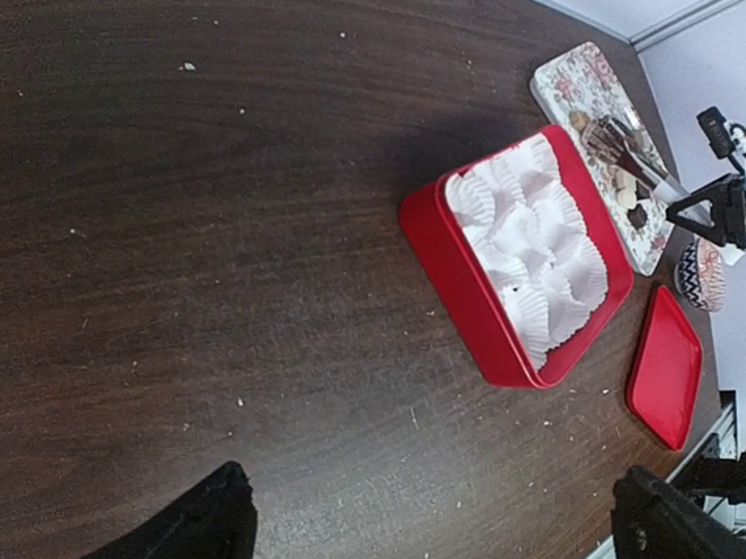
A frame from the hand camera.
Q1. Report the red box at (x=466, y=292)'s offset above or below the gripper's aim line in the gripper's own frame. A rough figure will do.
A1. 6 centimetres down

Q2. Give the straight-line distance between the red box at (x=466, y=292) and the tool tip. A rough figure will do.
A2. around 24 centimetres

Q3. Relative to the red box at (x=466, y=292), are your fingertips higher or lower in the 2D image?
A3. lower

